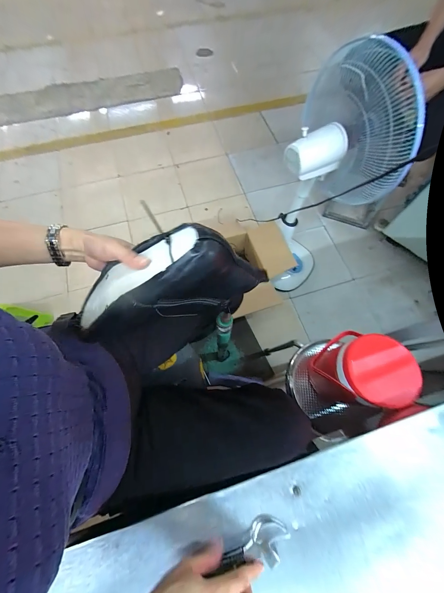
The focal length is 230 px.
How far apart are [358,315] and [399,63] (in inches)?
39.14

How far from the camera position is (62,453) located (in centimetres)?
18.9

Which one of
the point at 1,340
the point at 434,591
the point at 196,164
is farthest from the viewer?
the point at 196,164

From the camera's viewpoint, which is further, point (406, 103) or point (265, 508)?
point (406, 103)

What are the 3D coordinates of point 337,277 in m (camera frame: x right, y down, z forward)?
(0.676, -0.112, 1.354)

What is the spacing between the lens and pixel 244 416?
43.2cm

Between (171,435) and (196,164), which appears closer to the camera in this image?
(171,435)

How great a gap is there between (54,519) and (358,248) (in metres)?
1.643

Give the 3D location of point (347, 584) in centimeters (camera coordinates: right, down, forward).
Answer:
(17.9, 41.3, 33.3)

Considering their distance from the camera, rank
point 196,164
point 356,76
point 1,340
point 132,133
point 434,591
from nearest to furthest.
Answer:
1. point 1,340
2. point 434,591
3. point 356,76
4. point 196,164
5. point 132,133

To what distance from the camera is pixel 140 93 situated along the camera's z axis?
1984 millimetres

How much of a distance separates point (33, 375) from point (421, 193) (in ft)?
5.163

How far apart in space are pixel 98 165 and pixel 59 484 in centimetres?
206.2

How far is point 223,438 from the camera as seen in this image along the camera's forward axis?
0.418m

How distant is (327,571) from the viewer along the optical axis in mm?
339

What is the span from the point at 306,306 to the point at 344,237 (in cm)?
56.4

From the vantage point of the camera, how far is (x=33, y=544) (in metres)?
0.145

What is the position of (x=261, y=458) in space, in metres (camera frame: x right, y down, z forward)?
(0.067, 0.272, 0.391)

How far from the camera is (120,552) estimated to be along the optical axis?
0.339 meters

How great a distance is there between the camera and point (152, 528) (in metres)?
0.350

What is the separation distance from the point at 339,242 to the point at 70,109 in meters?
2.386

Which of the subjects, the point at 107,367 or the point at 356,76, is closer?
the point at 107,367

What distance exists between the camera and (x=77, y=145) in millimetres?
1846
